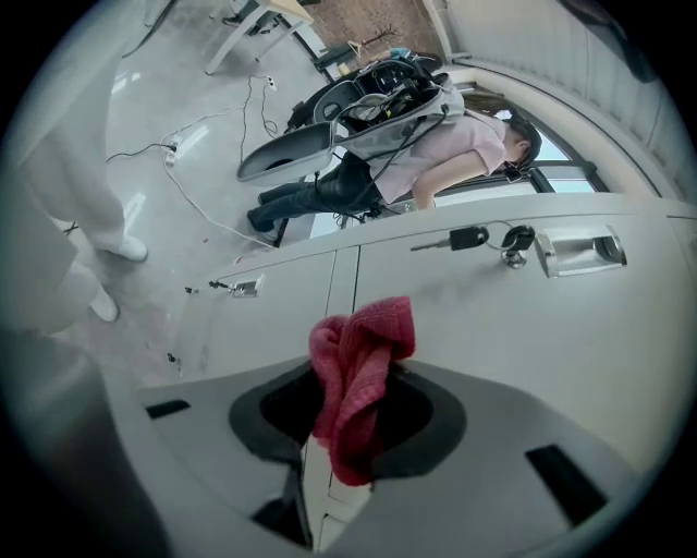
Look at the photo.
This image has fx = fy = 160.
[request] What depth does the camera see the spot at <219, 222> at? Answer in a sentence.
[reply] The spot at <219, 222> is at a depth of 82.9 centimeters.
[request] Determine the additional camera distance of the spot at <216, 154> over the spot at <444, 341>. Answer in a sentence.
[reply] Along the optical axis, the spot at <216, 154> is offset behind the spot at <444, 341> by 67.6 centimeters.
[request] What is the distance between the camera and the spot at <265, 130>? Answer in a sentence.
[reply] The photo places the spot at <265, 130> at a depth of 107.7 centimeters.
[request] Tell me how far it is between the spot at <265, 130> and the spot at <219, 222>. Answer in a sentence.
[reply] The actual distance between the spot at <265, 130> and the spot at <219, 222> is close to 99.4 centimeters.
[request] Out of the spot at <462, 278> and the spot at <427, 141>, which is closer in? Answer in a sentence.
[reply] When the spot at <462, 278> and the spot at <427, 141> are compared by distance to the camera, the closer is the spot at <462, 278>.
